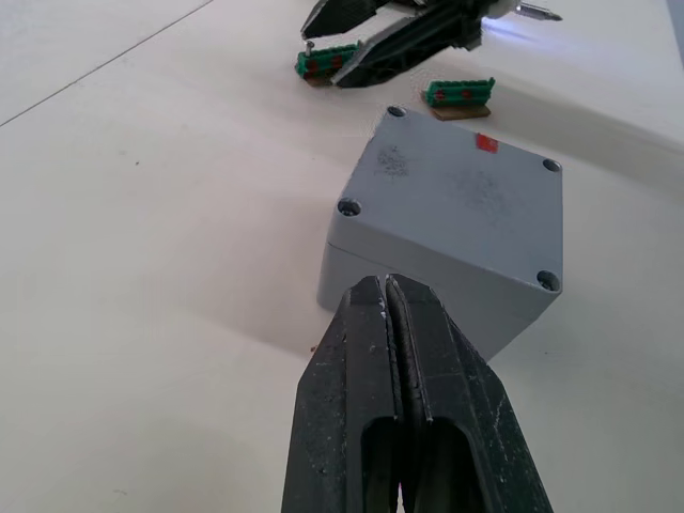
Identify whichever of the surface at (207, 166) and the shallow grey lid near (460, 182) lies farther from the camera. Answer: The surface at (207, 166).
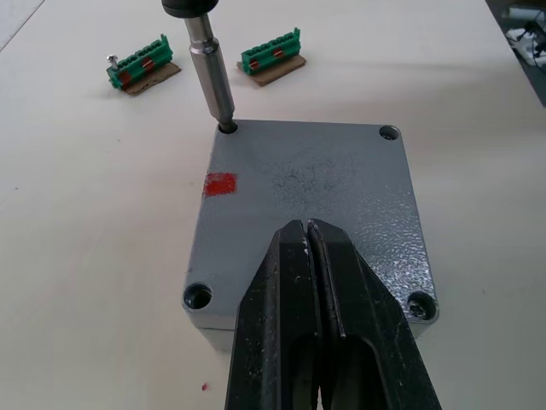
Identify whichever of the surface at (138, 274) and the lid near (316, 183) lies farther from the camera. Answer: The surface at (138, 274).
